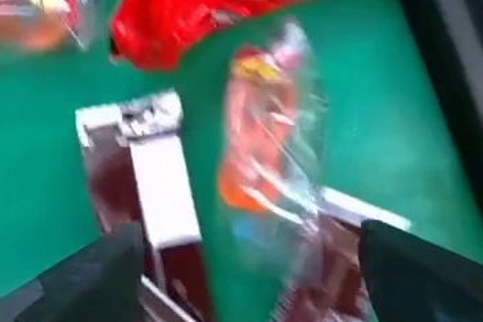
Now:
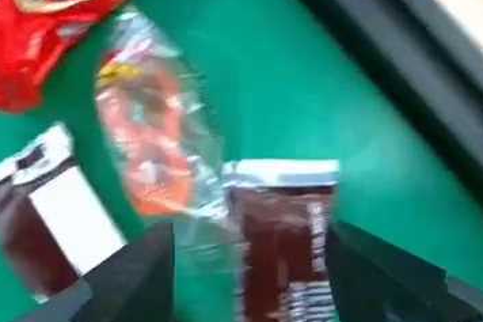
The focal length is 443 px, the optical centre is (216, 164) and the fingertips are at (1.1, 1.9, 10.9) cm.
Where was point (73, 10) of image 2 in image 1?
[238, 2]
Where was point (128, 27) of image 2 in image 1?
[281, 35]
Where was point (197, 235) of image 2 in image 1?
[271, 239]
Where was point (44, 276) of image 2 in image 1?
[114, 220]
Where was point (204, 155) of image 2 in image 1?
[304, 171]
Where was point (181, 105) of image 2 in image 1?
[294, 120]
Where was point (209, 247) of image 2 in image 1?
[279, 251]
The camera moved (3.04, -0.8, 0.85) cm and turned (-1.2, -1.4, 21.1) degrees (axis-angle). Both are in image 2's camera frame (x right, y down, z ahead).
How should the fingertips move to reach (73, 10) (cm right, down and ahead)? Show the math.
In image 1: (238, 2)
Lens distortion: small
With the camera's turn undone = (238, 2) rotated by (1.2, 1.4, -21.1) degrees = (187, -7)
Parallax in x = 187 - 73 = 114 px
Pixels from centre = 187 - 216 = -29 px
Depth = (focal length · move right - pixels from centre · move ahead) / parallax = (443 · 3.04 - (-29) · 0.85) / 114 = (1346.72 - (-24.65)) / 114 = 1371.37 / 114 = 12.0 cm
Right of the camera = (x - centre x) · depth / focal length = (73 - 216) · 12.0 / 443 = -3.9 cm
Down from the camera = (y - centre y) · depth / focal length = (10 - 164) · 12.0 / 443 = -4.2 cm
Offset = (right, down, depth) - fingertips = (-3.9, -4.2, 12.0) - (1.1, 1.9, 10.9) = (-5.0, -6.1, 1.1) cm
Would closing now pinch that exact spot? no
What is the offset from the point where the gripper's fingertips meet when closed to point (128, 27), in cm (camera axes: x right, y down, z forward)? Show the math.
In image 1: (281, 35)
Lens distortion: small
With the camera's turn undone = (281, 35) rotated by (1.2, 1.4, -21.1) degrees = (239, 8)
Parallax in x = 239 - 128 = 111 px
Pixels from centre = 239 - 216 = 23 px
Depth = (focal length · move right - pixels from centre · move ahead) / parallax = (443 · 3.04 - 23 · 0.85) / 111 = (1346.72 - 19.55) / 111 = 1327.17 / 111 = 12.0 cm
Right of the camera = (x - centre x) · depth / focal length = (128 - 216) · 12.0 / 443 = -2.4 cm
Down from the camera = (y - centre y) · depth / focal length = (27 - 164) · 12.0 / 443 = -3.7 cm
Offset = (right, down, depth) - fingertips = (-2.4, -3.7, 12.0) - (1.1, 1.9, 10.9) = (-3.5, -5.6, 1.1) cm
Would closing now pinch that exact spot? no
